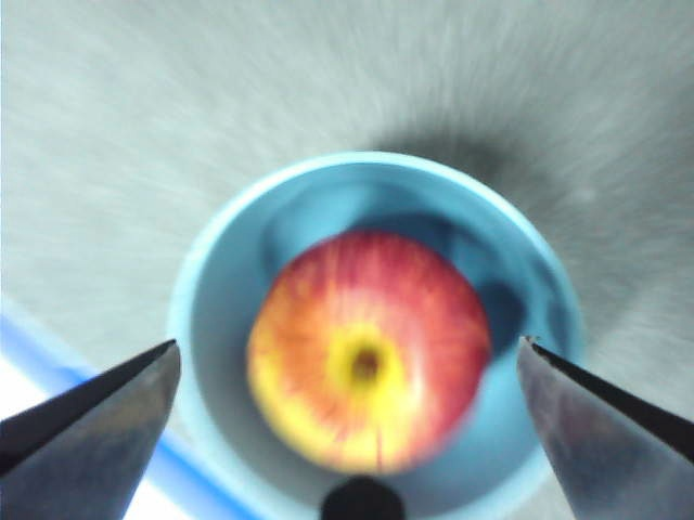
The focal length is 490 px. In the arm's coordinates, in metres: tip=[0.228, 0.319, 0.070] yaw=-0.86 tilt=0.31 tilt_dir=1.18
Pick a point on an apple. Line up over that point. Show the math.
Apple: pixel (370, 349)
Where the gripper would land: (359, 344)
Error right in the picture ~ 0.002 m
Error up in the picture ~ -0.002 m
Picture right, in the arm's axes = (cos(yaw), sin(yaw)) = (cos(-0.86), sin(-0.86)) = (0.652, -0.758)
Picture up, in the arm's axes = (-sin(yaw), cos(yaw)) = (0.758, 0.652)
Move = error right * picture right + error up * picture up = 0.002 * (0.652, -0.758) + (-0.002) * (0.758, 0.652) = (0.000, -0.003) m
Target = tip + move = (0.228, 0.319) + (0.000, -0.003) = (0.228, 0.316) m
Distance to move = sqrt(0.000**2 + (-0.003)**2) = 0.003 m
Lined up to begin with (within 0.02 m)? 0.003 < 0.02, so yes
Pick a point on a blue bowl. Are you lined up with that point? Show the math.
Blue bowl: pixel (315, 199)
Where the gripper would land: (359, 344)
Error right in the picture ~ -0.020 m
Error up in the picture ~ 0.042 m
Picture right, in the arm's axes = (cos(yaw), sin(yaw)) = (cos(-0.86), sin(-0.86)) = (0.652, -0.758)
Picture up, in the arm's axes = (-sin(yaw), cos(yaw)) = (0.758, 0.652)
Move = error right * picture right + error up * picture up = -0.020 * (0.652, -0.758) + 0.042 * (0.758, 0.652) = (0.019, 0.043) m
Target = tip + move = (0.228, 0.319) + (0.019, 0.043) = (0.247, 0.362) m
Distance to move = sqrt(0.019**2 + 0.043**2) = 0.047 m
Lined up (within 0.02 m)? 0.047 >= 0.02, so no
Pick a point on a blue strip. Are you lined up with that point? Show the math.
Blue strip: pixel (171, 470)
Where the gripper would land: (359, 344)
Error right in the picture ~ -0.099 m
Error up in the picture ~ -0.085 m
Picture right, in the arm's axes = (cos(yaw), sin(yaw)) = (cos(-0.86), sin(-0.86)) = (0.652, -0.758)
Picture up, in the arm's axes = (-sin(yaw), cos(yaw)) = (0.758, 0.652)
Move = error right * picture right + error up * picture up = -0.099 * (0.652, -0.758) + (-0.085) * (0.758, 0.652) = (-0.129, 0.020) m
Target = tip + move = (0.228, 0.319) + (-0.129, 0.020) = (0.099, 0.339) m
Distance to move = sqrt((-0.129)**2 + 0.020**2) = 0.131 m
Lined up (within 0.02 m)? 0.131 >= 0.02, so no
